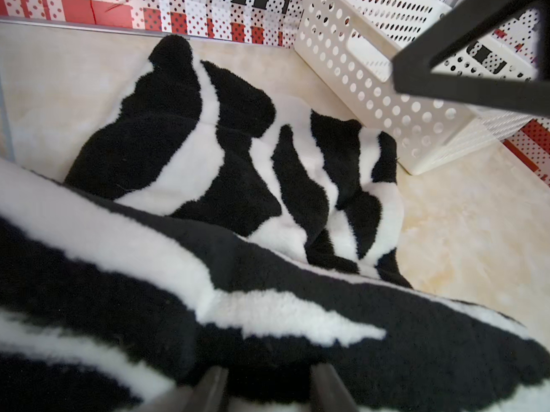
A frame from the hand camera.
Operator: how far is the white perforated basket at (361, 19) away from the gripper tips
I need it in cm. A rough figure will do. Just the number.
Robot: 33
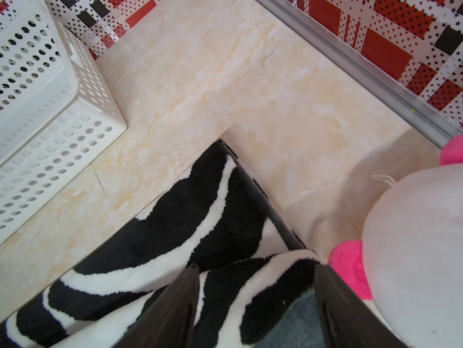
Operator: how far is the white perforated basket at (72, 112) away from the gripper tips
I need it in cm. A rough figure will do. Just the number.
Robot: 29
